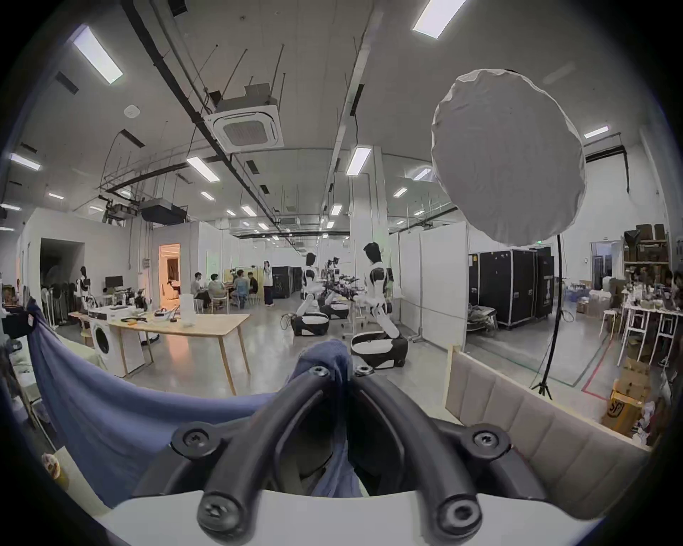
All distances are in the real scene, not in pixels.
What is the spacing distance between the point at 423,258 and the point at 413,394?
82.25 inches

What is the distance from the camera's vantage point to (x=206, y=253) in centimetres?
612.9

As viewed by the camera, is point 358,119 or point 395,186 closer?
point 358,119

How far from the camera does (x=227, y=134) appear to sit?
7.208 feet

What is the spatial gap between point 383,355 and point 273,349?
6.184ft

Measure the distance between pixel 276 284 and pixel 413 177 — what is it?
22.012 ft

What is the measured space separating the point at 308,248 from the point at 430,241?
19.899ft

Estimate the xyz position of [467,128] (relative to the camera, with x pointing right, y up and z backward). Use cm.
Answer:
(58.4, 66.8, -65.4)

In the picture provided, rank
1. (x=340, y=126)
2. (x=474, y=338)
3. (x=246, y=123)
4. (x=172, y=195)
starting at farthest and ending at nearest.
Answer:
(x=172, y=195), (x=340, y=126), (x=474, y=338), (x=246, y=123)

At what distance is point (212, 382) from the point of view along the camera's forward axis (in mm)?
1908

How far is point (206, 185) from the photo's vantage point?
6.351m

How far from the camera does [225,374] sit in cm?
214.4

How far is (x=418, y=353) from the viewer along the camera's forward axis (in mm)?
2619

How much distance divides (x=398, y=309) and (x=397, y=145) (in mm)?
5134

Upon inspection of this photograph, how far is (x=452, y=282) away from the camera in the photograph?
96.19 inches

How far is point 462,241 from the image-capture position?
2216mm

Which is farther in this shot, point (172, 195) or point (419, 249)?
point (172, 195)

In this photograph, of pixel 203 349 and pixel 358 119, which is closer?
pixel 203 349

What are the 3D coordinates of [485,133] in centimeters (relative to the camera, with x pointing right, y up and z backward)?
(63.4, 61.8, -59.6)

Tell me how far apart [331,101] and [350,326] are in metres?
5.286

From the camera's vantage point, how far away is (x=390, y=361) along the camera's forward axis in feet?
7.432

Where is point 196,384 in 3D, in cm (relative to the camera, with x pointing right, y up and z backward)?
(-176.6, -135.2, -178.8)

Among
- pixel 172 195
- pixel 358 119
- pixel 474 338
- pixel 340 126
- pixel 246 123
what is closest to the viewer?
pixel 246 123
